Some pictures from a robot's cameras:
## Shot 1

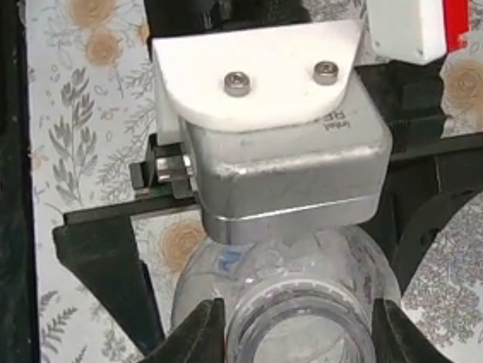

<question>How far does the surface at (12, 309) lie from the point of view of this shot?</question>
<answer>The distance between the lens and the surface at (12, 309) is 503 mm.</answer>
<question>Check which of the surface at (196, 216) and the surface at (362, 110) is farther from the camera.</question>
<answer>As for the surface at (196, 216) and the surface at (362, 110), the farther away is the surface at (196, 216).</answer>
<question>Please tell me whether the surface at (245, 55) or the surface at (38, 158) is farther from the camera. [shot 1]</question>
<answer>Comparing the surface at (245, 55) with the surface at (38, 158), the object at greater depth is the surface at (38, 158).</answer>
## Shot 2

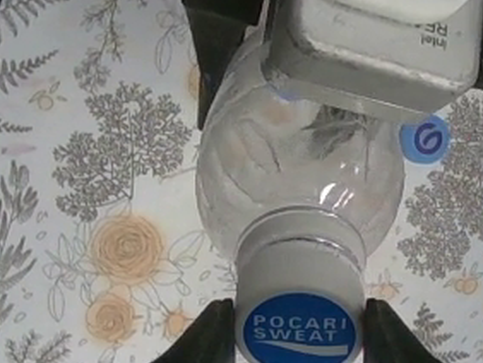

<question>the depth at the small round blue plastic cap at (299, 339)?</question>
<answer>Relative to the camera, the small round blue plastic cap at (299, 339) sits at a depth of 141 mm.</answer>
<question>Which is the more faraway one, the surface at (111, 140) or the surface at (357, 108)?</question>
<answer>Of the two, the surface at (111, 140) and the surface at (357, 108), the farther is the surface at (111, 140).</answer>
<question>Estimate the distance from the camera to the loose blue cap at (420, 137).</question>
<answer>Along the camera's viewing axis, the loose blue cap at (420, 137) is 407 mm out.</answer>
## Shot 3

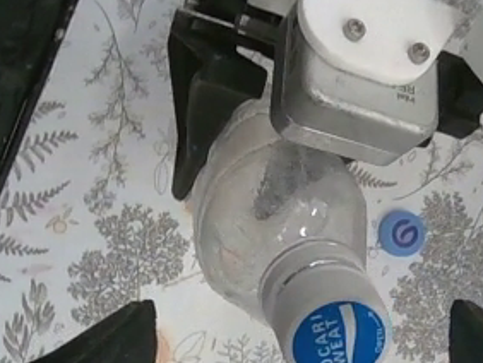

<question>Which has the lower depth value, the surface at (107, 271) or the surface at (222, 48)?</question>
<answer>Of the surface at (222, 48) and the surface at (107, 271), the one nearer the lens is the surface at (222, 48).</answer>
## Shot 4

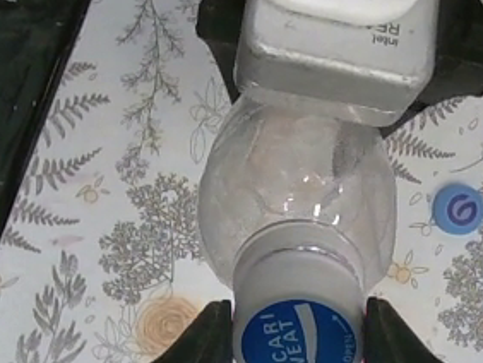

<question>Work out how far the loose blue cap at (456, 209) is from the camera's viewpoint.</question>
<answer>The scene depth at the loose blue cap at (456, 209) is 403 mm.</answer>
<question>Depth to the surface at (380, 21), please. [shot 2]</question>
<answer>The depth of the surface at (380, 21) is 132 mm.</answer>
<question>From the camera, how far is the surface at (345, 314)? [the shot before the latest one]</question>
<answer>The camera is separated from the surface at (345, 314) by 166 mm.</answer>
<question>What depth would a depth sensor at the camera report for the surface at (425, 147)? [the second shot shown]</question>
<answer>In camera coordinates, the surface at (425, 147) has a depth of 408 mm.</answer>
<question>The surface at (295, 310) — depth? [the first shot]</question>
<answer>The picture puts the surface at (295, 310) at a depth of 137 mm.</answer>
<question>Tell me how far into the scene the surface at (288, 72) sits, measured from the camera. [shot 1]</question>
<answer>From where the picture was taken, the surface at (288, 72) is about 149 mm away.</answer>
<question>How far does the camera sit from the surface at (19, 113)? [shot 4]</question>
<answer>In camera coordinates, the surface at (19, 113) has a depth of 399 mm.</answer>
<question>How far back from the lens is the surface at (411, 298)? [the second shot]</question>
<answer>From the lens, the surface at (411, 298) is about 427 mm away.</answer>
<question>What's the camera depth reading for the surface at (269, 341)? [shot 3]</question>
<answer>By my estimate, the surface at (269, 341) is 436 mm from the camera.</answer>
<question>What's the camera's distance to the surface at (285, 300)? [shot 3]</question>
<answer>Measured from the camera, the surface at (285, 300) is 172 mm away.</answer>
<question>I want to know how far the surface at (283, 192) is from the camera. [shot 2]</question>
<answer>From where the picture was taken, the surface at (283, 192) is about 162 mm away.</answer>
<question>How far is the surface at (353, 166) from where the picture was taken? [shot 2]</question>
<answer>The camera's distance to the surface at (353, 166) comes out to 166 mm.</answer>
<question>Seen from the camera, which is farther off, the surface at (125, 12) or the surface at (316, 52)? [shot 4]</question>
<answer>Of the surface at (125, 12) and the surface at (316, 52), the more distant from the viewpoint is the surface at (125, 12).</answer>
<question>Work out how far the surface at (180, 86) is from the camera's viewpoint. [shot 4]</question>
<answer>The surface at (180, 86) lies at roughly 401 mm from the camera.</answer>
